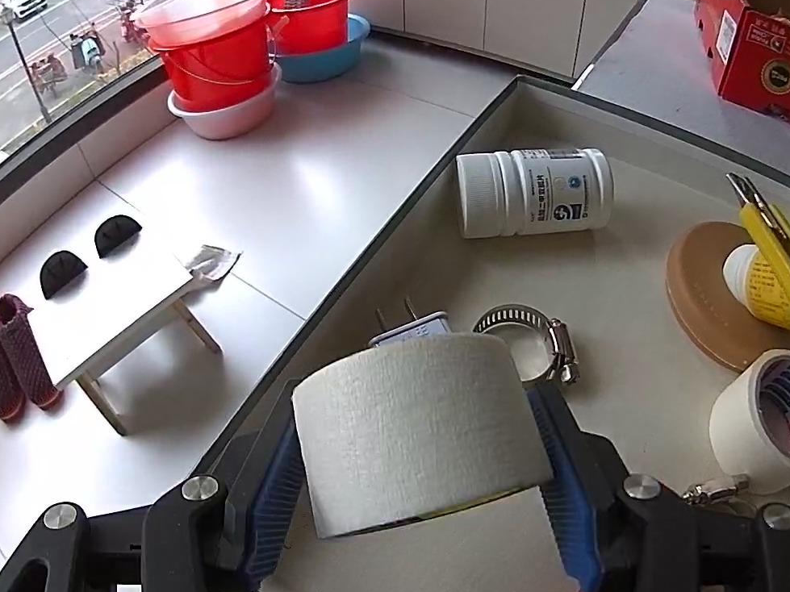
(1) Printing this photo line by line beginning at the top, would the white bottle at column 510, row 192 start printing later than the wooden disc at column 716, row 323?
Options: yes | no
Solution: no
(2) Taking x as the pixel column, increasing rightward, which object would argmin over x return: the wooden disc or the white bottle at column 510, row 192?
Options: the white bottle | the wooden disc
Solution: the white bottle
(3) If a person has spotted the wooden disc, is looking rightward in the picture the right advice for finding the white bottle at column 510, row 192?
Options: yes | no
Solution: no
